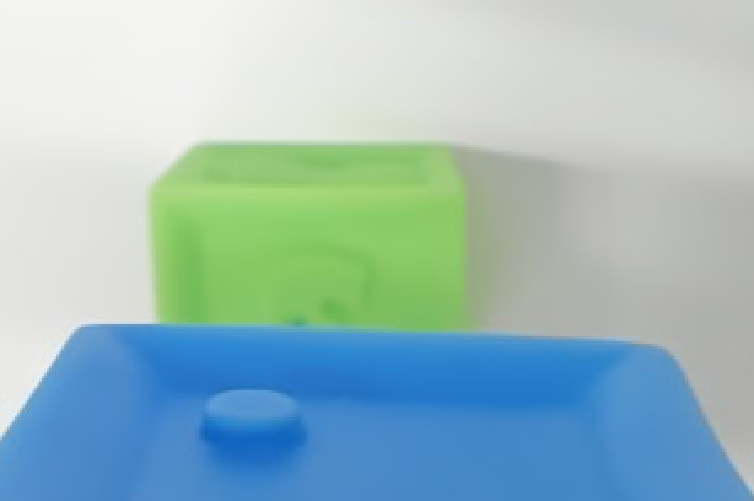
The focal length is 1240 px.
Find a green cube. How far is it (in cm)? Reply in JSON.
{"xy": [268, 234], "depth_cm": 21.3}
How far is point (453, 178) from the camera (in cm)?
22.5
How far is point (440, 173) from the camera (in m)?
0.229
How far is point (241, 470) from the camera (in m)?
0.087
